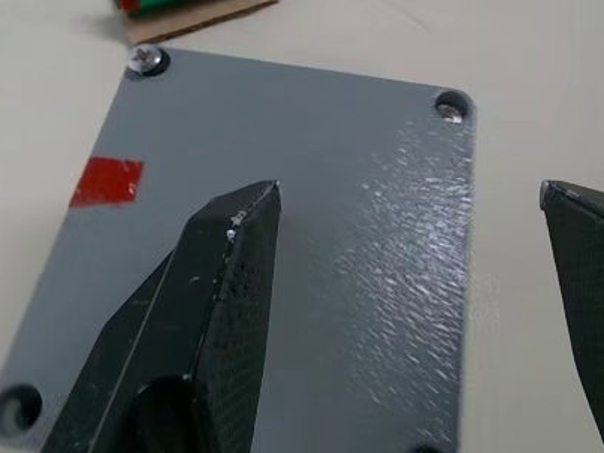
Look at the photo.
### Would the screw near x=148, y=60 be right of centre in a horizontally flipped copy of this image?
yes

### If you cropped rows off the bottom of the photo one at a time, which of the grey square plastic lid or the screw near x=148, y=60 would disappear first?
the grey square plastic lid

### Which direction, left or right, must x grow across the image so that the grey square plastic lid gets a larger x than the screw near x=148, y=60?
right

